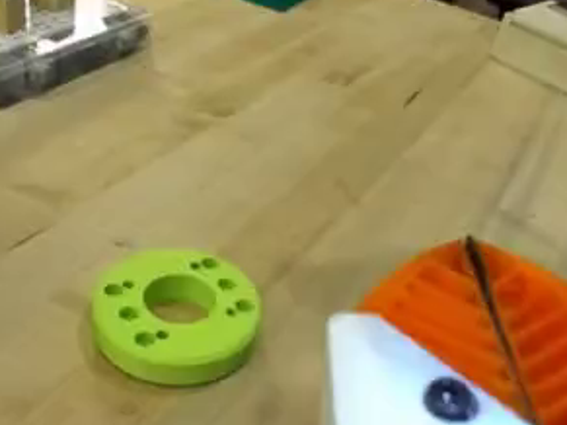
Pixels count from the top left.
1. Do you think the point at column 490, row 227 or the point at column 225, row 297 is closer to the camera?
The point at column 225, row 297 is closer.
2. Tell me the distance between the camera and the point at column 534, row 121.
Estimated at 69.3 cm.
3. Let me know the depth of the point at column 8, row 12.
The camera is 55.5 cm from the point at column 8, row 12.
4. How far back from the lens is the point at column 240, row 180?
Around 51.0 cm.
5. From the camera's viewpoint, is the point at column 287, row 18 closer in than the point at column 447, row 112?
No.
